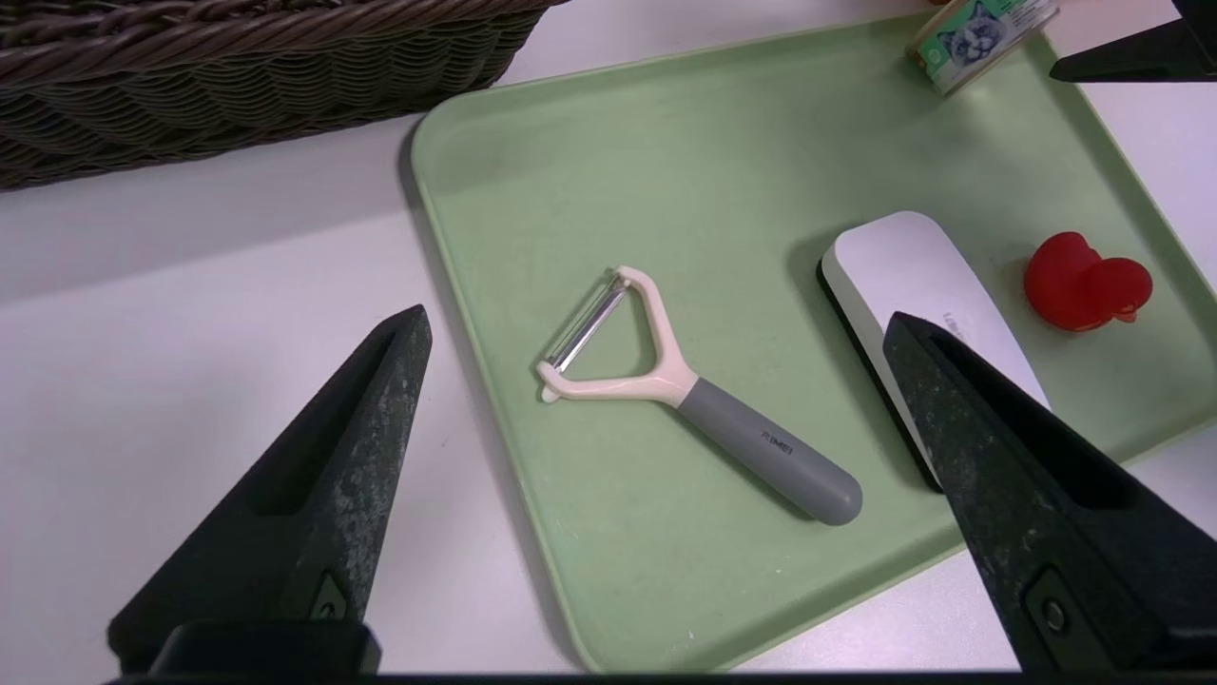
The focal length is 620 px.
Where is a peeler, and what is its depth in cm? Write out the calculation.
Pixel: (780, 458)
Opposite edges: (574, 320), (822, 522)
Apparent size = √((822 − 574)² + (522 − 320)²) = 320 px
Real size ≈ 13.4 cm
Distance from the camera = focal length × real size ÷ apparent size = 620 × 13.4 ÷ 320 = 26.0 cm
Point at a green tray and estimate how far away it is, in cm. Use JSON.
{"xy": [686, 167], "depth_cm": 30.6}
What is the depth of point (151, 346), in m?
0.240
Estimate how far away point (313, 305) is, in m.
0.256
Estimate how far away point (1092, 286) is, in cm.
29.2
